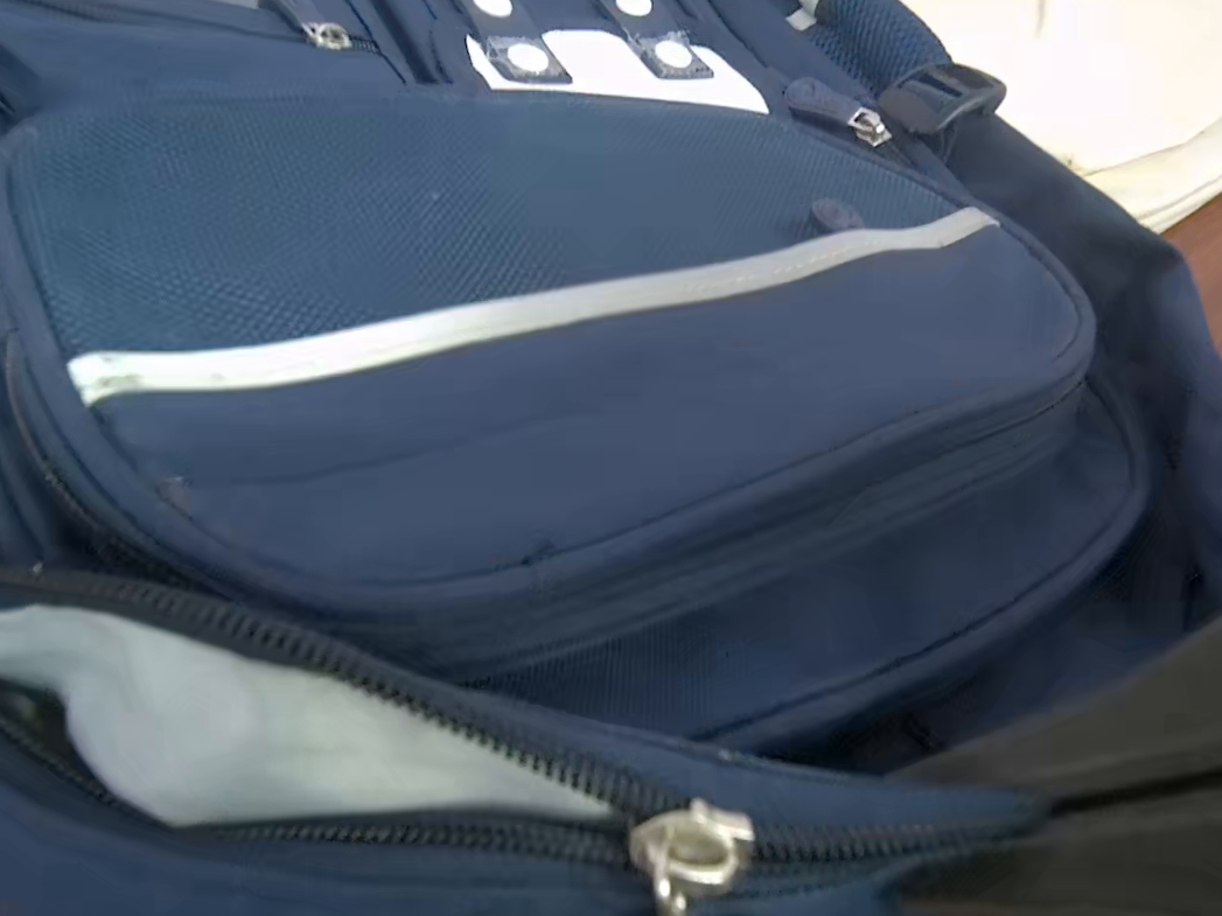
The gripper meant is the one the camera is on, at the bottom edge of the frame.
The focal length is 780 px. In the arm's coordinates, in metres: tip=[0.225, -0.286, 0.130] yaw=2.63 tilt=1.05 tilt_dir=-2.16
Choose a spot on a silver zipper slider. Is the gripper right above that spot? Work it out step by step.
Silver zipper slider: at (691, 839)
Spot straight below the gripper: (600, 906)
Gap right in the image ≈ 0.007 m
Gap up in the image ≈ 0.004 m
Image right, in the arm's axes = (cos(yaw), sin(yaw)) = (cos(2.63), sin(2.63)) = (-0.872, 0.490)
Image up, in the arm's axes = (-sin(yaw), cos(yaw)) = (-0.490, -0.872)
Move = gap right × image right + gap up × image up = 0.007 × (-0.872, 0.490) + 0.004 × (-0.490, -0.872) = (-0.008, 0.000) m
Target = tip + move = (0.225, -0.286) + (-0.008, 0.000) = (0.217, -0.286) m
Distance to move = √((-0.008)² + 0.000²) = 0.008 m
Lined up (within 0.02 m)? 0.008 < 0.02, so yes
